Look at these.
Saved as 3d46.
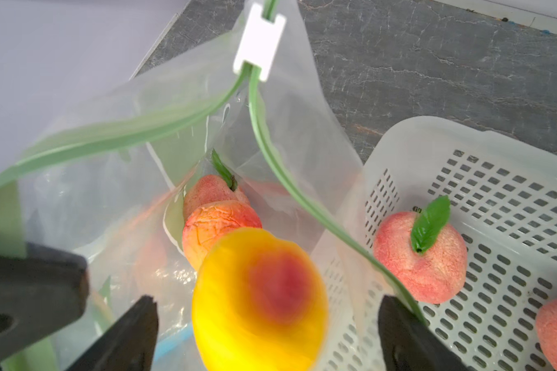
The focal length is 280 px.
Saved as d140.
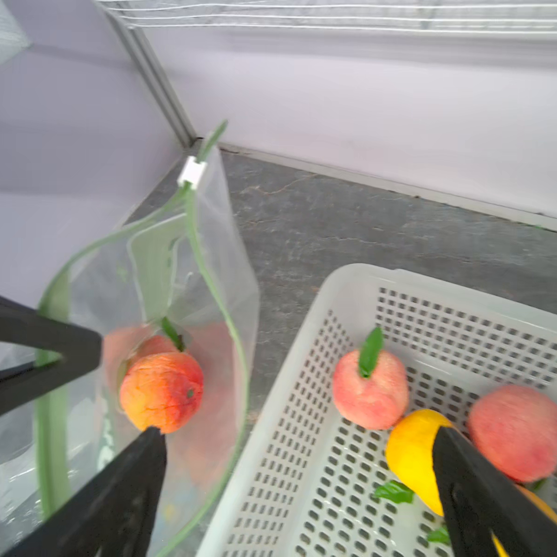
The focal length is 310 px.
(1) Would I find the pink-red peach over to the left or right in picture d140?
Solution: Right
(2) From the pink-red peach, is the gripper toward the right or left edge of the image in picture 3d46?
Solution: Left
